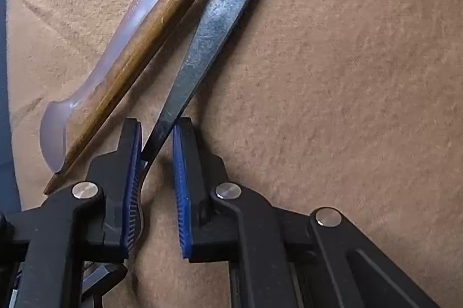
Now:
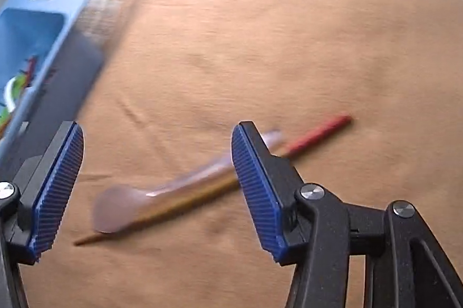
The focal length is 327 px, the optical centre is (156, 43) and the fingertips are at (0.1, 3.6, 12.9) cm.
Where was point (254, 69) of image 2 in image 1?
out of view
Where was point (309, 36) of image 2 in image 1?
out of view
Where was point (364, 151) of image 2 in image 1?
out of view
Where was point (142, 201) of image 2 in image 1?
[71, 118]
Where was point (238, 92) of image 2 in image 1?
out of view
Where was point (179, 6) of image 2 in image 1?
out of view
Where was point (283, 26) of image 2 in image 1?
out of view
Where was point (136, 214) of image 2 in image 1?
[72, 136]
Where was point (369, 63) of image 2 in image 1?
out of view
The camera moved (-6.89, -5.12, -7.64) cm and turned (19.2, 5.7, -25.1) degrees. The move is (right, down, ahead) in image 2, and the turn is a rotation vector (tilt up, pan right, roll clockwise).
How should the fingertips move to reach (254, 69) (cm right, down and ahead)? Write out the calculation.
In image 1: out of view, so can't triangulate
Estimated depth ≈ 22.9 cm
Right of the camera ≈ 7.2 cm
Down from the camera ≈ 1.9 cm
From the fingertips = (right, down, depth) − fingertips = (7.2, 1.9, 22.9) − (0.1, 3.6, 12.9) = (7.1, -1.7, 10.0) cm
Between the fingers? no
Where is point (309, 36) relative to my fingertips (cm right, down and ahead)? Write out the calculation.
In image 1: out of view, so can't triangulate
Estimated depth ≈ 21.9 cm
Right of the camera ≈ 11.2 cm
Down from the camera ≈ -0.5 cm
From the fingertips = (right, down, depth) − fingertips = (11.2, -0.5, 21.9) − (0.1, 3.6, 12.9) = (11.1, -4.1, 9.0) cm
Between the fingers? no
